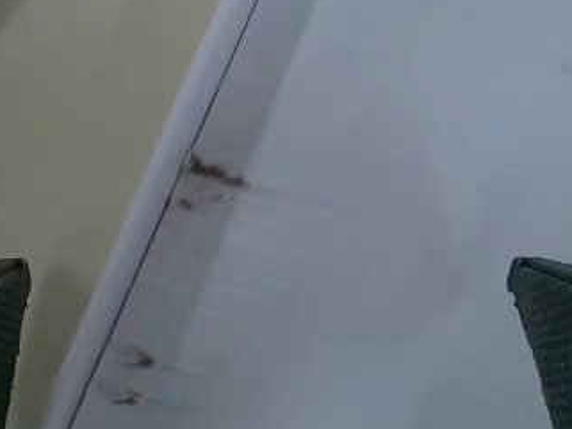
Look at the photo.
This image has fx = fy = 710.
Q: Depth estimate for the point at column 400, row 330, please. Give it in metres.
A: around 0.117 m
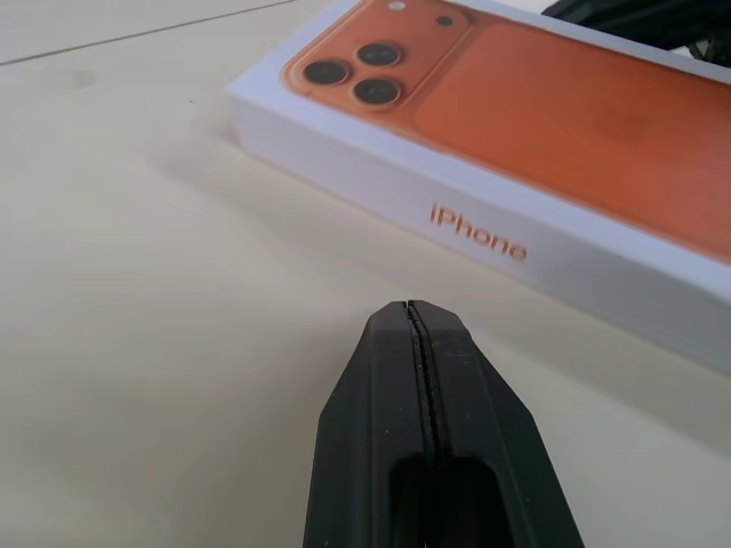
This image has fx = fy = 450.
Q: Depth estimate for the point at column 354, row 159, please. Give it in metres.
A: around 0.122 m
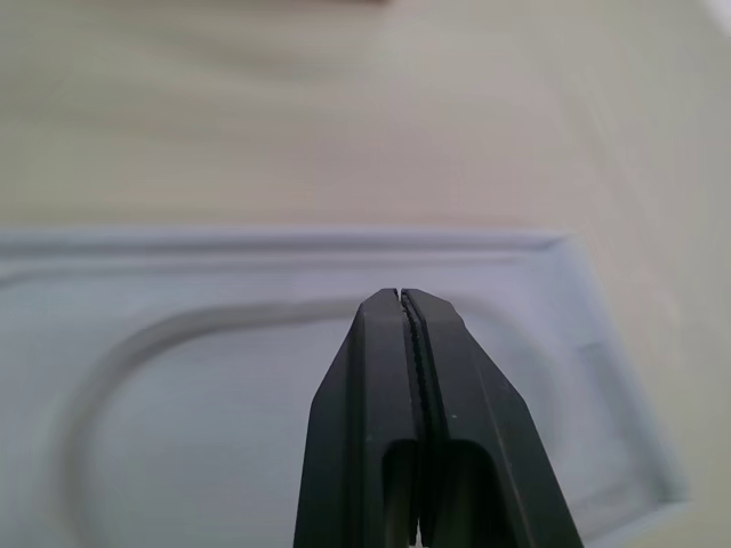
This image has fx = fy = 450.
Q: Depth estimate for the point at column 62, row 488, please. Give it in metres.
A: around 0.088 m
